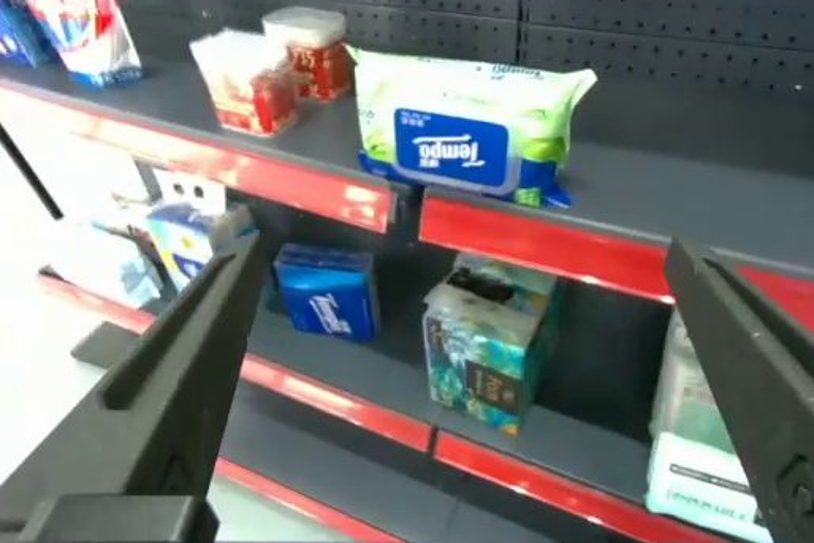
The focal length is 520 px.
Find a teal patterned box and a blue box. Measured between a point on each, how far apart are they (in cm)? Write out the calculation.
Teal patterned box: pixel (491, 306), depth ≈ 60.8 cm
Blue box: pixel (327, 276), depth ≈ 72.6 cm
Gap across the image ≈ 21.8 cm
Depth gap = 72.6 - 60.8 = 11.8 cm
Straight-line distance = sqrt(gap across the image^2 + depth gap^2) = sqrt(21.8^2 + 11.8^2) = 24.8 cm
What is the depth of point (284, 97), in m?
0.502
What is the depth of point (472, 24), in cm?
62.6
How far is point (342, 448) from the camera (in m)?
0.991
